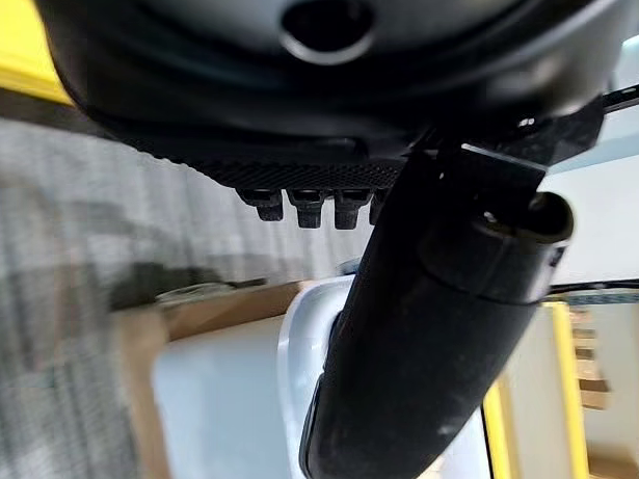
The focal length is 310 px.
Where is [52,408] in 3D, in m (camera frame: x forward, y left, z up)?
(0.407, 0.340, -0.216)

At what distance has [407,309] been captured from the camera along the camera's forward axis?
60mm

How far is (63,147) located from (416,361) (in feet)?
1.897

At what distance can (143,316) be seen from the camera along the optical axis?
0.429 metres

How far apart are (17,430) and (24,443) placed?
0.018 meters

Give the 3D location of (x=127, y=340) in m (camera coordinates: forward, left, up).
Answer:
(0.454, 0.272, -0.143)

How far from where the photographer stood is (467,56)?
0.044m

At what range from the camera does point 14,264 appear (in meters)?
0.405

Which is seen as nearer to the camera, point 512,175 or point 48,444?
point 512,175

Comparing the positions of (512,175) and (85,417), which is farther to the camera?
(85,417)

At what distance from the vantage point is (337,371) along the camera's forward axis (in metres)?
0.073

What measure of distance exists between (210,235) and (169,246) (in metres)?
0.084

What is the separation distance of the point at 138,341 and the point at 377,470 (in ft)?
1.469

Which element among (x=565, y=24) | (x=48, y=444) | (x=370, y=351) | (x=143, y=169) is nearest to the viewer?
(x=565, y=24)

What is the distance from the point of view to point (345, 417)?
7.3 centimetres

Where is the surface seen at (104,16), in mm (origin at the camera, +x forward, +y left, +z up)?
(43, 28, 29)

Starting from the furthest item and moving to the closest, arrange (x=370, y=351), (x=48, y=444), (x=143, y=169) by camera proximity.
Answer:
(x=143, y=169) > (x=48, y=444) > (x=370, y=351)

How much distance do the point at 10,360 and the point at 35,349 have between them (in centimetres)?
2.5

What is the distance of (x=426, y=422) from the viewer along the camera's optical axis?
0.216 feet

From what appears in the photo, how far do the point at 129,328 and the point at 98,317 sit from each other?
53mm

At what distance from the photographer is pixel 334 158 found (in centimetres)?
6.1

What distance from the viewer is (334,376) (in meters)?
0.074

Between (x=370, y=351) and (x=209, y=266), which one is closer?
(x=370, y=351)
